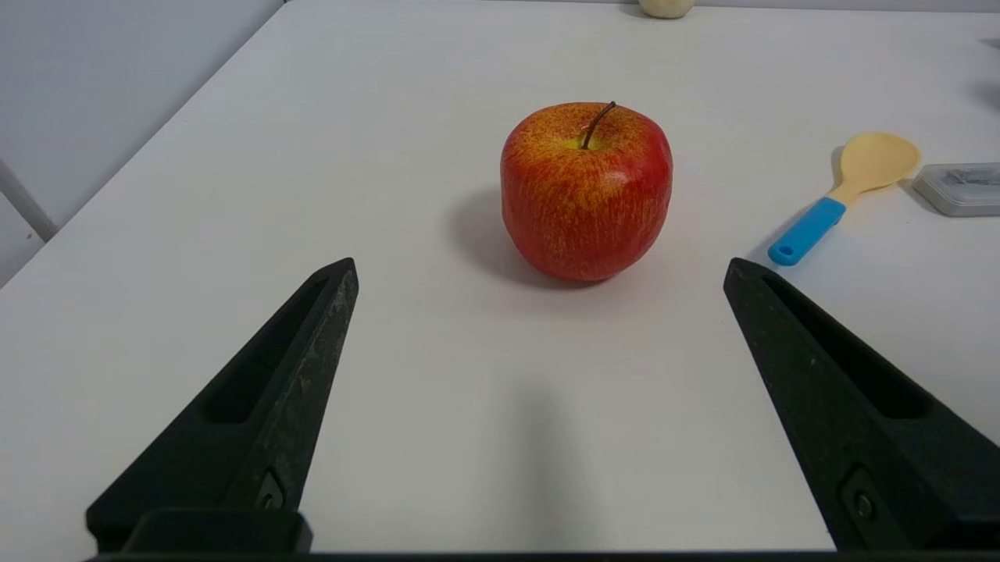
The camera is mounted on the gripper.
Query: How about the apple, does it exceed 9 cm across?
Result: No
